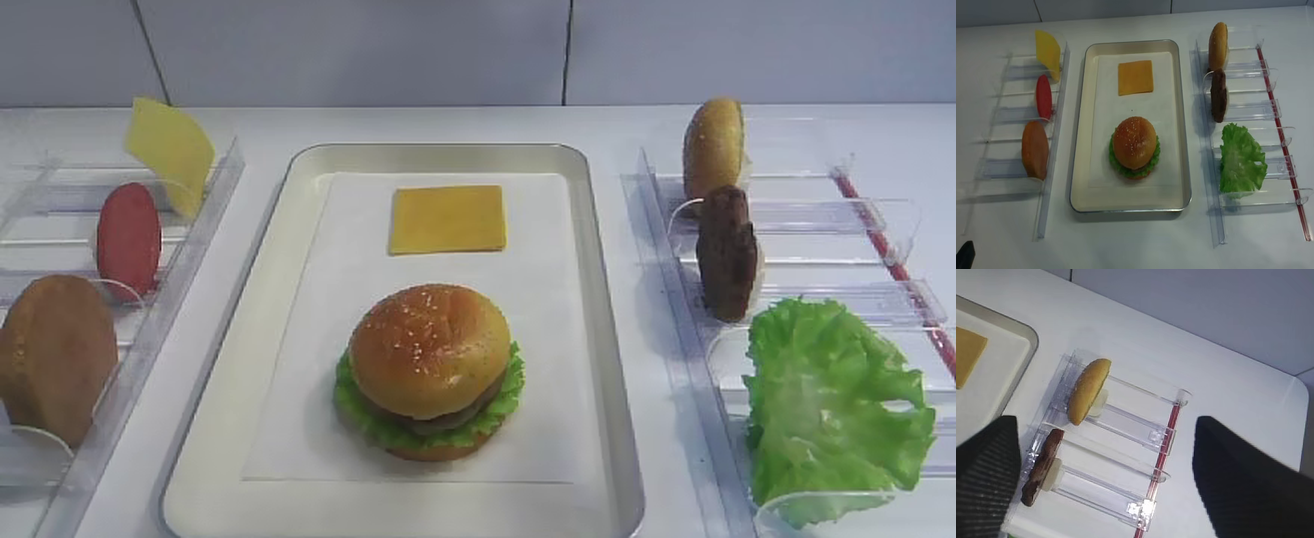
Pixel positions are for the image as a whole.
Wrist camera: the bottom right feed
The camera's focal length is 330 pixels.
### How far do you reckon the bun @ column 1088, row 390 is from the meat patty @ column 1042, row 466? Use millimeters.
97

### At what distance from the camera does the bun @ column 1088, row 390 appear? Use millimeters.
390

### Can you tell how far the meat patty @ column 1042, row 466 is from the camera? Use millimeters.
355

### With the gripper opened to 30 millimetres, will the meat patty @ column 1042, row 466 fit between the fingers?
Yep

